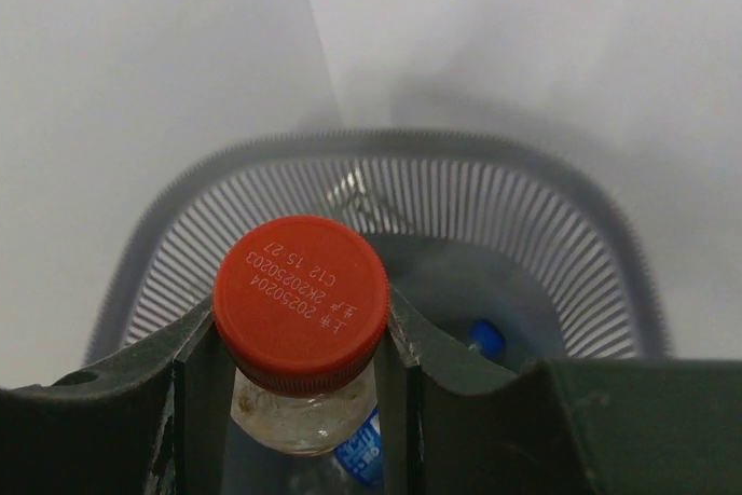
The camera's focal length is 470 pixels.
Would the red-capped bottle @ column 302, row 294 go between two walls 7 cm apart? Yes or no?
Yes.

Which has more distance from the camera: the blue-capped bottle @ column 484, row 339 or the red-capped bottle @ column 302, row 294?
blue-capped bottle

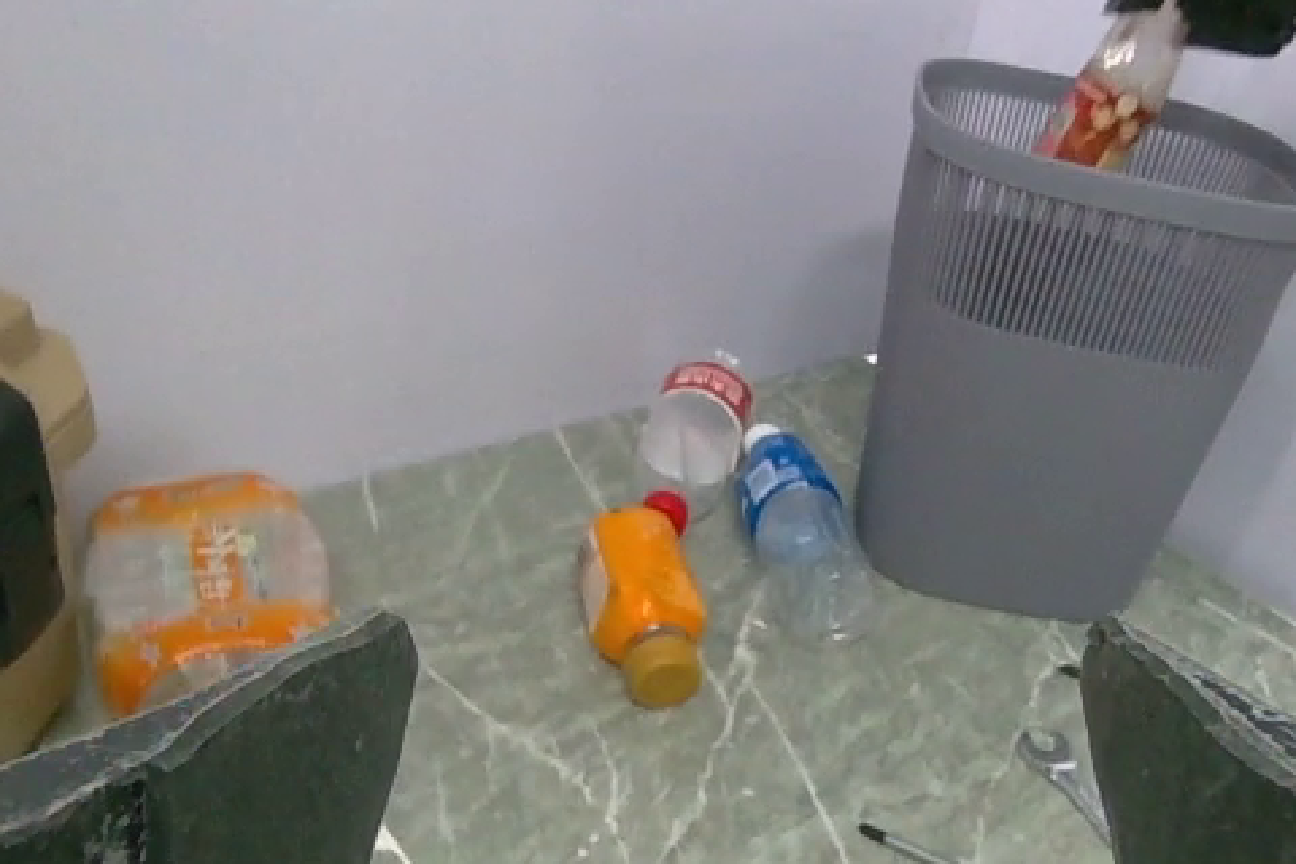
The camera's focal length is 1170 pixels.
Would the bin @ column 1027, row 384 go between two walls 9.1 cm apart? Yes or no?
No.

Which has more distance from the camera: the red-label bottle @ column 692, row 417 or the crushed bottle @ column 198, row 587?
red-label bottle

